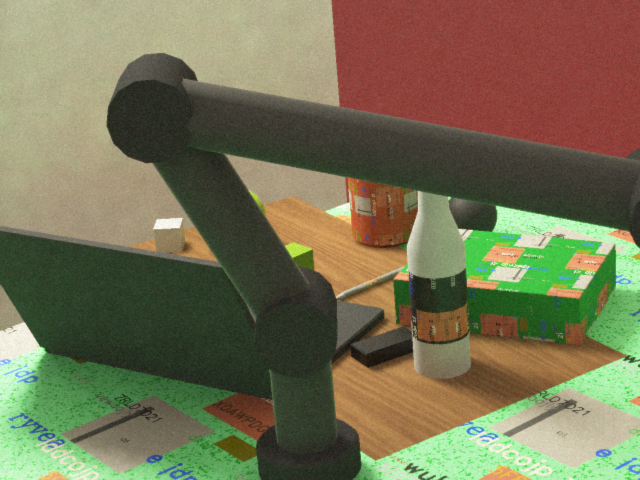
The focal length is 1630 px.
Of the cube at (169, 235) and the box at (529, 286), which sits deeper in the scene?
[A] the box
[B] the cube
B
the depth at the bottle at (438, 291) (feet)? Roughly is fine.
5 feet.
Quick one: depth of the block at (383, 347)?
[A] 3 feet
[B] 6 feet
B
Find the real distance, not the image one, between the box at (529, 286) and the spot at pixel (593, 40).
[A] 3 feet
[B] 2 feet
[C] 13 feet
[D] 6 feet
C
What's the camera depth reading for the spot at pixel (562, 296)?
[A] 11 feet
[B] 3 feet
[C] 20 feet
[D] 6 feet
D
Need to know if the spot at pixel (318, 400) is further from the camera than the spot at pixel (86, 367).
[A] No
[B] Yes
A
whether the spot at pixel (538, 248) is farther from the viewer than the spot at pixel (593, 40)
[A] No
[B] Yes
A
